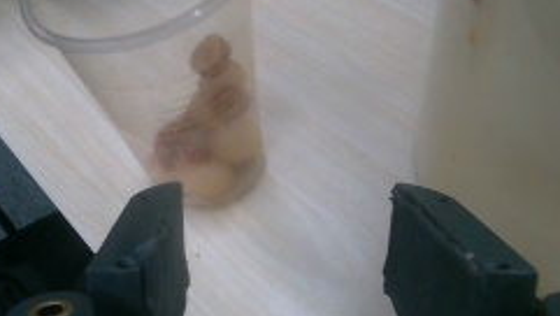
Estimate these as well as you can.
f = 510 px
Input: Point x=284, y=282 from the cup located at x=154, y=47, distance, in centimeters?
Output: Around 10.8 cm.
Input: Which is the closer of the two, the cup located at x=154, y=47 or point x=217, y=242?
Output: The cup located at x=154, y=47.
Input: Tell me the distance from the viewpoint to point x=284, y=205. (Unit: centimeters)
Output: Around 22.2 cm.
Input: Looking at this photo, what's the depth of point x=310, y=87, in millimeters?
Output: Around 261 mm.
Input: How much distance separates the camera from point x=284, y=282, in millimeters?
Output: Around 203 mm.
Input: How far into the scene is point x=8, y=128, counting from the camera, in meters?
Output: Around 0.258 m.
